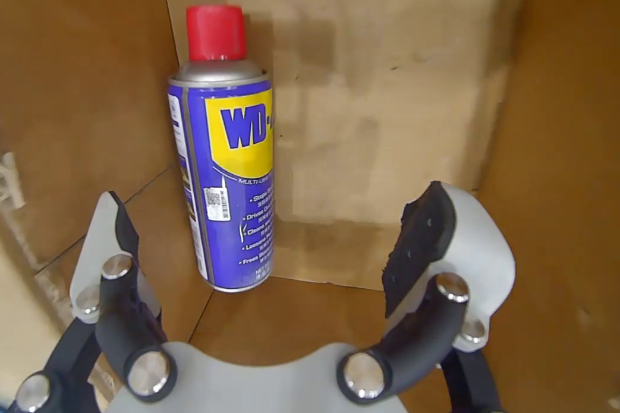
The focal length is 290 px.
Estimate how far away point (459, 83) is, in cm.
17.8
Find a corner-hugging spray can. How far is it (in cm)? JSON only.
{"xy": [220, 94], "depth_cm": 15.3}
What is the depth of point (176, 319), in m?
0.214
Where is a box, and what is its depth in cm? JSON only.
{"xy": [468, 33], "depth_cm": 16.4}
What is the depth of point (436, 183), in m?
0.092
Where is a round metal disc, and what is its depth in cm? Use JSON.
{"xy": [32, 395], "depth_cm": 6.2}
